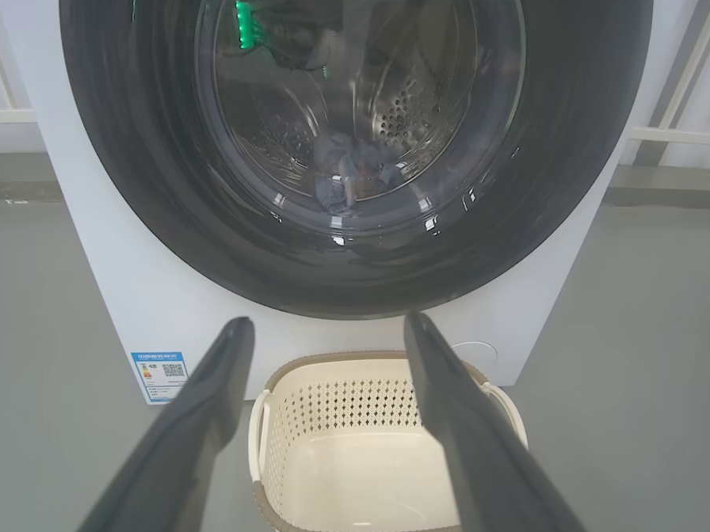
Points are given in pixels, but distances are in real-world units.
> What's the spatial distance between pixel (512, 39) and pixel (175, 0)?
About 29.1 cm
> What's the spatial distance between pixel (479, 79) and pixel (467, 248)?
About 17.0 cm
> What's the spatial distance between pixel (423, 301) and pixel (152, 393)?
About 42.1 cm
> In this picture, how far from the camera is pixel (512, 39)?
About 35.1 cm
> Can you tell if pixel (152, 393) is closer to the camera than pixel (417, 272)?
No
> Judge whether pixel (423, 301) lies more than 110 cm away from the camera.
No
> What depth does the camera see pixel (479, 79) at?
About 38.4 cm
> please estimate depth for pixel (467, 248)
About 42.1 cm
